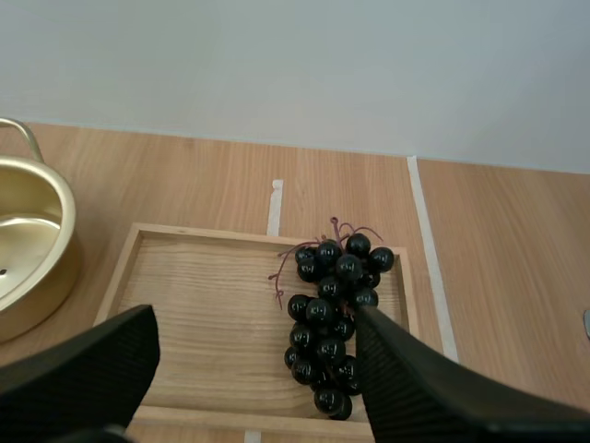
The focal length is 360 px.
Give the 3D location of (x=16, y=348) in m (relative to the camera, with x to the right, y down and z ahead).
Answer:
(-0.225, 0.098, 0.283)

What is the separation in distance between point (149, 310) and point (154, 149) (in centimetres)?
35.1

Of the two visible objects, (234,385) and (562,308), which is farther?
(562,308)

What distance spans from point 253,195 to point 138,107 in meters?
0.168

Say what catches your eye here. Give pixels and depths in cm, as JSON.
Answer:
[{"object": "tray", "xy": [203, 315], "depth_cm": 30.3}, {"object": "grapes", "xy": [333, 315], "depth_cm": 26.0}]

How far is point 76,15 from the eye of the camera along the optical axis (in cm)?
32.3

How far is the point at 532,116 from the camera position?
389mm

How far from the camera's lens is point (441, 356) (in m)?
0.080

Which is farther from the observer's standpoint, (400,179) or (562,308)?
(400,179)

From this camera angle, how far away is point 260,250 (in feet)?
1.123

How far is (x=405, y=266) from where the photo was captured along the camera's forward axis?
0.329 metres

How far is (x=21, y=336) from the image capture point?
0.289m

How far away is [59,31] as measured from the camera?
13.22 inches

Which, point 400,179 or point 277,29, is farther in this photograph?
point 400,179

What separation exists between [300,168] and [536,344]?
0.961 ft

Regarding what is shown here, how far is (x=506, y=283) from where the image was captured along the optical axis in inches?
13.90

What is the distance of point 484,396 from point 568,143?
474 mm

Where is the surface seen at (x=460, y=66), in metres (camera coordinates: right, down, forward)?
(0.159, -0.154, 0.345)
